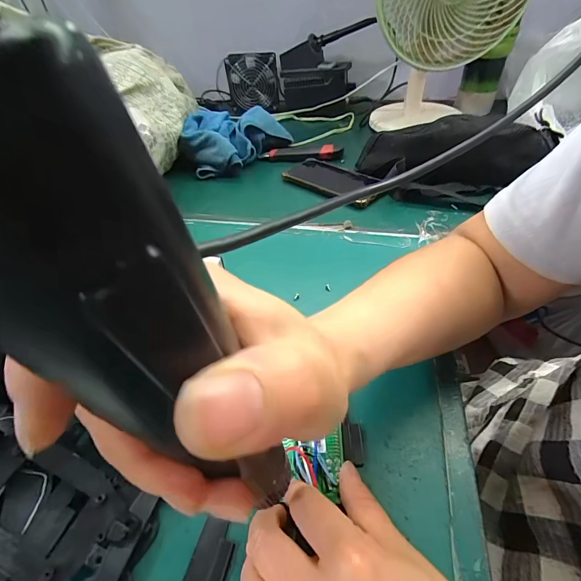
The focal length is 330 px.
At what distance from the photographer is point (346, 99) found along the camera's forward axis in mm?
741

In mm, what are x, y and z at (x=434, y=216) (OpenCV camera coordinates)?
(200, -103, 455)

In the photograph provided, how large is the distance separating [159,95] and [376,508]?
658 millimetres

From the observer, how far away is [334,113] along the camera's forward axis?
767 mm

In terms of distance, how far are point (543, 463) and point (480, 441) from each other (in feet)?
0.300

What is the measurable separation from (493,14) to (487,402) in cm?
57.1

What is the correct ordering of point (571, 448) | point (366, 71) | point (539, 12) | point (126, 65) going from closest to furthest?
point (571, 448), point (126, 65), point (539, 12), point (366, 71)

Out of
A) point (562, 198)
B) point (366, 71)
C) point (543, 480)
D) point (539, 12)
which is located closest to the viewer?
point (562, 198)

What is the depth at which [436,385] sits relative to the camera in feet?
0.881

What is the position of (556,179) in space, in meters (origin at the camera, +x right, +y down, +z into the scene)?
(0.169, -0.071, 0.208)

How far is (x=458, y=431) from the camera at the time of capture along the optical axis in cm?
24.6

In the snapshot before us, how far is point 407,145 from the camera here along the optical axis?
1.600 feet

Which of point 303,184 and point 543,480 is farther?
point 303,184

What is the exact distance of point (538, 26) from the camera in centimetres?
63.7

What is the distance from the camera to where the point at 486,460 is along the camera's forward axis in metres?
0.327

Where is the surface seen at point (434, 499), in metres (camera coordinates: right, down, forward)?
(0.094, 0.136, 0.215)

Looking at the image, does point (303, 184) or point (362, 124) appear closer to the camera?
point (303, 184)

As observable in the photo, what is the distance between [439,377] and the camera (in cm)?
27.3

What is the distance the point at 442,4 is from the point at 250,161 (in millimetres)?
389

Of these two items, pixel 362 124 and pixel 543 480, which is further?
pixel 362 124

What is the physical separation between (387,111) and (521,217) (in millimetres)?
608

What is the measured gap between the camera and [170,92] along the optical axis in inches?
23.25

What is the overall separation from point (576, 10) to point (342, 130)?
0.493 meters
